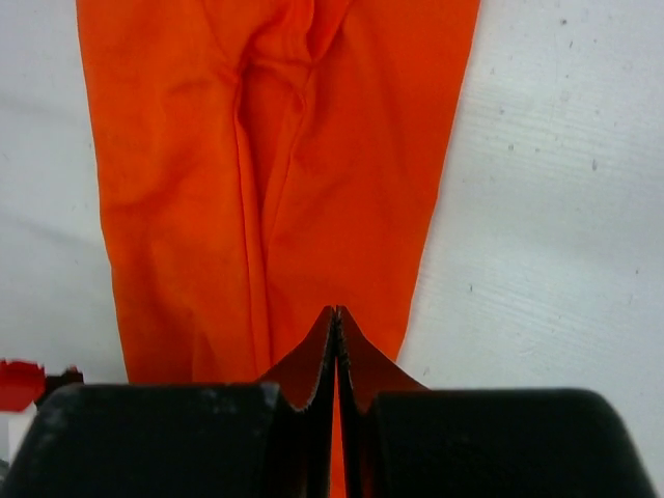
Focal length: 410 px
the orange t-shirt @ (259, 156) depth (from camera): 0.25 metres
depth reading for the spot at pixel (81, 274): 0.31 metres
depth of the spot at pixel (310, 226): 0.25 metres
depth at the spot at pixel (502, 423): 0.03 metres
camera-to-spot at pixel (200, 266) distance: 0.28 metres
distance between the orange t-shirt @ (259, 156) and the spot at pixel (310, 226): 0.05 metres
